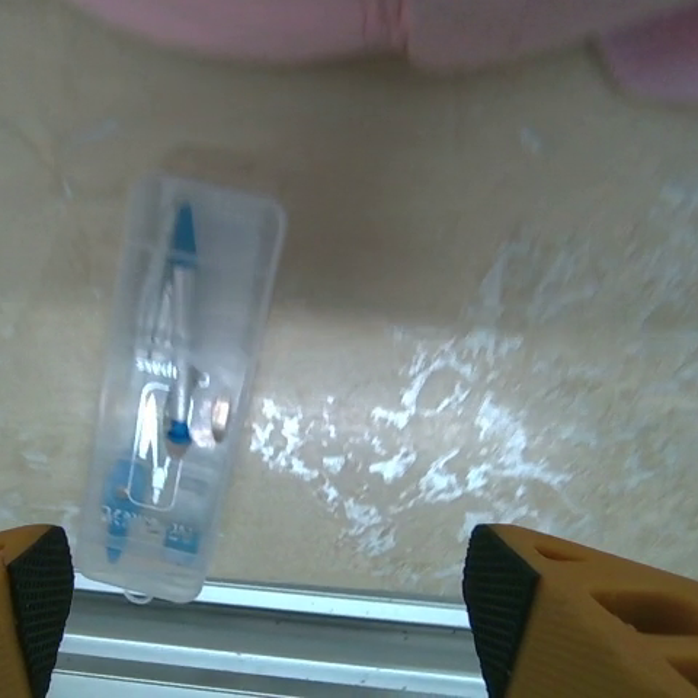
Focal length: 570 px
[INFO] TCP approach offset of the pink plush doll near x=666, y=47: 8.8 centimetres.
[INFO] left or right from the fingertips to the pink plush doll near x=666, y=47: Right.
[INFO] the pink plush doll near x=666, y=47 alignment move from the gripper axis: 9.6 centimetres right and 7.9 centimetres up.
